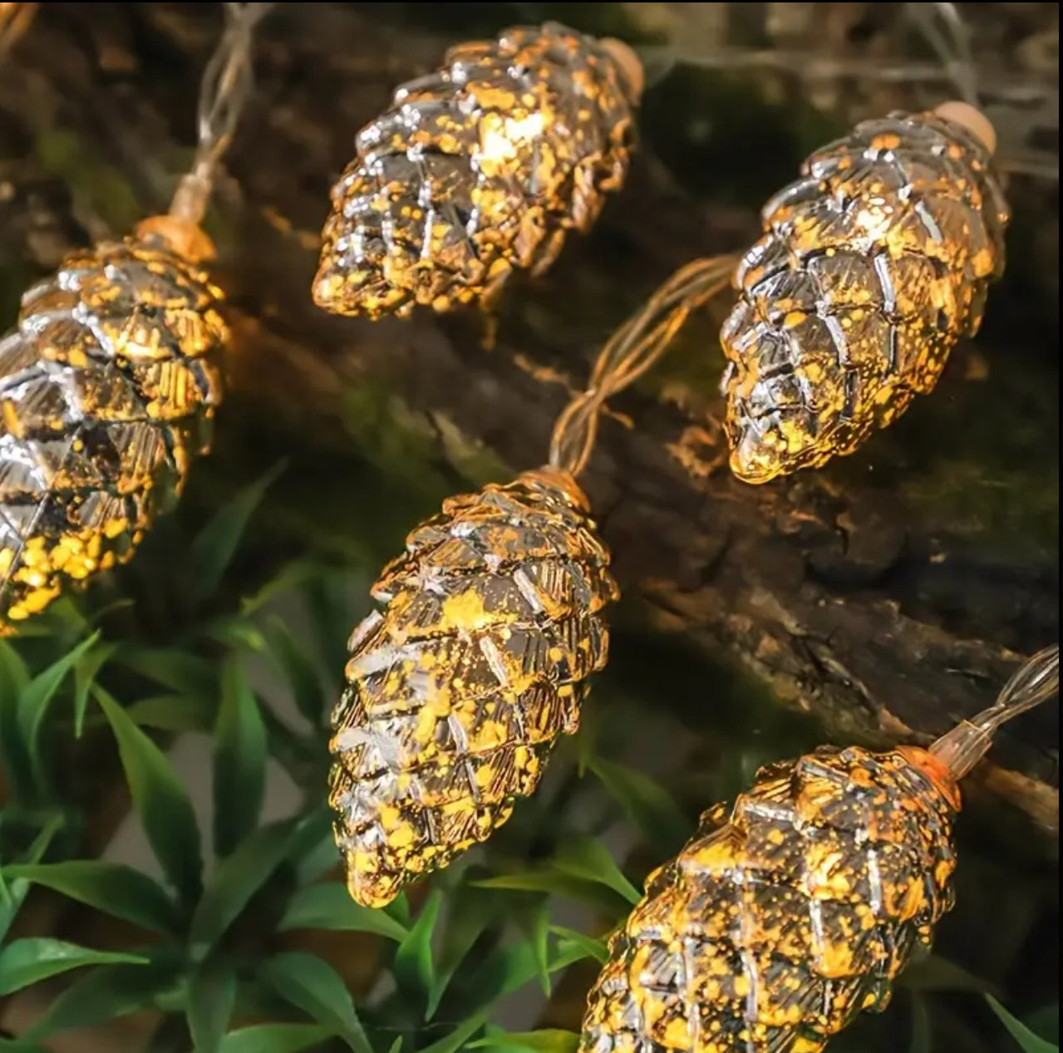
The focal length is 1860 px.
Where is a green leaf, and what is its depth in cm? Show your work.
Position in the image: (159, 801)
Opposite edges: (97, 684), (199, 895)
Size in the image = sqrt((199 - 97)^2 + (895 - 684)^2) = 234 px
True size ≈ 2.8 cm
Depth = focal length * true size / size in the image = 1860 * 2.8 / 234 = 22.3 cm
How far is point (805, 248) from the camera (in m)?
0.210
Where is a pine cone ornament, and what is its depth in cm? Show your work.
Position in the image: (464, 676)
Opposite edges: (361, 902), (559, 472)
Size in the image = sqrt((559 - 361)^2 + (902 - 472)^2) = 473 px
True size ≈ 5.1 cm
Depth = focal length * true size / size in the image = 1860 * 5.1 / 473 = 20.1 cm
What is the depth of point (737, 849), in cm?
19.3
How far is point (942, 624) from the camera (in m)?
0.228
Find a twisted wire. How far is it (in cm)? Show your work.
Position in the image: (635, 354)
Opposite edges: (549, 462), (716, 256)
Size in the image = sqrt((716 - 549)^2 + (462 - 256)^2) = 265 px
True size ≈ 3.4 cm
Depth = focal length * true size / size in the image = 1860 * 3.4 / 265 = 23.9 cm
